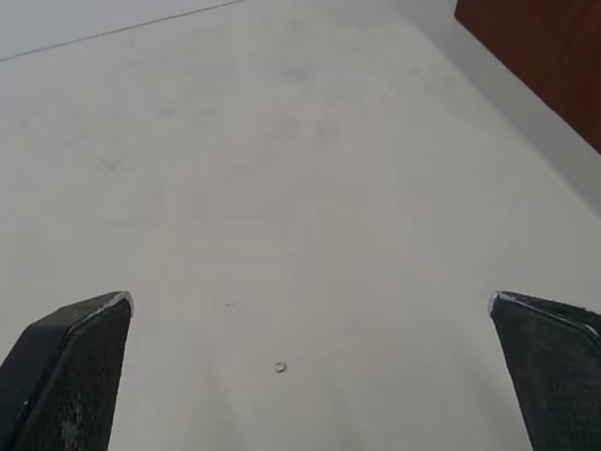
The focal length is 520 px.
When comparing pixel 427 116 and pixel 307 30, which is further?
pixel 307 30

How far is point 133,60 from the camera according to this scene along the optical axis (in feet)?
0.841

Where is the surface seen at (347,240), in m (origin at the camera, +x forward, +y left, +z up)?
(0.183, -0.016, -0.006)

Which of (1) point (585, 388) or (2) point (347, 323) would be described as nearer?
(1) point (585, 388)

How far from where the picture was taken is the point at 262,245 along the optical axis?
0.598 feet

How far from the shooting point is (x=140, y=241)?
18.4cm

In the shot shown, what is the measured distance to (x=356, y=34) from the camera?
0.875ft

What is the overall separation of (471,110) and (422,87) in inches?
0.96

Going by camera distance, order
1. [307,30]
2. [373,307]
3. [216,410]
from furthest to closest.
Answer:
[307,30] → [373,307] → [216,410]

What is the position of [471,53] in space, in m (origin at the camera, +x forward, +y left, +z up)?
(0.255, -0.081, 0.081)

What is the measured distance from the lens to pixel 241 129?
222 millimetres

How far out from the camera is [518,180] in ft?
0.668

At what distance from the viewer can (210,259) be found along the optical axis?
0.179 meters

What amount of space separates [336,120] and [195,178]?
0.066 meters

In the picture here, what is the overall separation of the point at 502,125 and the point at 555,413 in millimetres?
166

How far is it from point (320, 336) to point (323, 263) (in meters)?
0.028

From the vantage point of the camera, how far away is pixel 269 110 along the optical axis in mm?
230

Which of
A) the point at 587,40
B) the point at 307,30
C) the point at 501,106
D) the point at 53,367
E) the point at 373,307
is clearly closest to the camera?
the point at 53,367

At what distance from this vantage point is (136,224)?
0.189 metres

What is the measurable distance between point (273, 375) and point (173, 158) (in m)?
0.104

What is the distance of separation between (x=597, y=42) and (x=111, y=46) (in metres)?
0.217

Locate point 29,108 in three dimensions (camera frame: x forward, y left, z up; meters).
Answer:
(0.234, 0.125, 0.054)

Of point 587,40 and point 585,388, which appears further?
point 587,40
